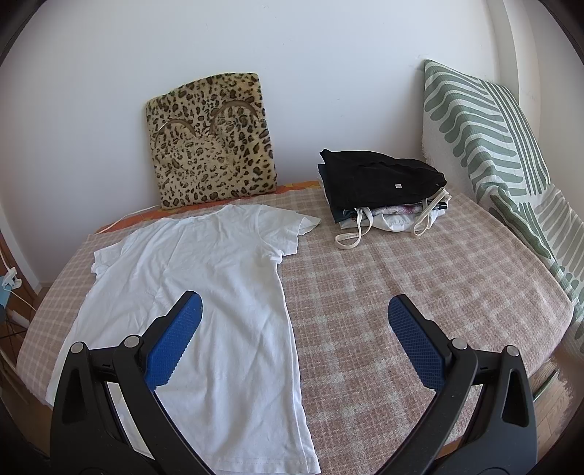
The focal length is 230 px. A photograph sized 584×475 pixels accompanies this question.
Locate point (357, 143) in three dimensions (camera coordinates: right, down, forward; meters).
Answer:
(0.202, -0.276, 0.656)

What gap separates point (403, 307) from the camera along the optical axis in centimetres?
9.1

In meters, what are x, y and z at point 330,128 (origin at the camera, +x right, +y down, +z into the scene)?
(0.114, -0.307, 0.626)

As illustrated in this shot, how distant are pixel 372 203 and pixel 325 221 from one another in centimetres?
10.2

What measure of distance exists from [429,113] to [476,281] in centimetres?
56.5

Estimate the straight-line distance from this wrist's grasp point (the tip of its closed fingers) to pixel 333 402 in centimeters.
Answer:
14.1

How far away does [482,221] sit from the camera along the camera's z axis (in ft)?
1.217

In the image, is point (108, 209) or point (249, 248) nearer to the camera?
point (249, 248)

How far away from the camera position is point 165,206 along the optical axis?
23.48 inches

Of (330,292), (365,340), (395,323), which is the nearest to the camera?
(395,323)

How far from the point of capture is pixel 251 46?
0.470 meters

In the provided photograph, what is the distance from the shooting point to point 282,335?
9.48 inches

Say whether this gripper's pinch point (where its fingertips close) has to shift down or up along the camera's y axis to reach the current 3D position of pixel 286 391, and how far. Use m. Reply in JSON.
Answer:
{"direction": "down", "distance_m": 0.123}

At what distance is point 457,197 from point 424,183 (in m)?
0.196

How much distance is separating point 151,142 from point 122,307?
47.9cm

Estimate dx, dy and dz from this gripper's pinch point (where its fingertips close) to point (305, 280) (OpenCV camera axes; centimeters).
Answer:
(1.7, 3.4, 18.7)

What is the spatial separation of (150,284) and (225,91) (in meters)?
0.487

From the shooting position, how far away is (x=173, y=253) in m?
0.401

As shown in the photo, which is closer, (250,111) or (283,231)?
(283,231)

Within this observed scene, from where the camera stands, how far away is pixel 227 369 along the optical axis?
0.207m

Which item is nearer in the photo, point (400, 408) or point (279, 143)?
point (400, 408)

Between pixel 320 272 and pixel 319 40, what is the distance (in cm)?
63.1

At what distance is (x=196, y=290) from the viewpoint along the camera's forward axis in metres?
0.312

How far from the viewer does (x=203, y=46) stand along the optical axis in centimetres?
44.5

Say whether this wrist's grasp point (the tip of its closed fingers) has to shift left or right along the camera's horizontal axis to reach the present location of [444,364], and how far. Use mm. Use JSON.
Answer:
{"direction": "right", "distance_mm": 51}

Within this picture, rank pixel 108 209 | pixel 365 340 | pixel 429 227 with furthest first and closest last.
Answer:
pixel 108 209, pixel 429 227, pixel 365 340

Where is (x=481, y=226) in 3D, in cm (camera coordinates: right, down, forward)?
(40.4, -0.9, 35.8)
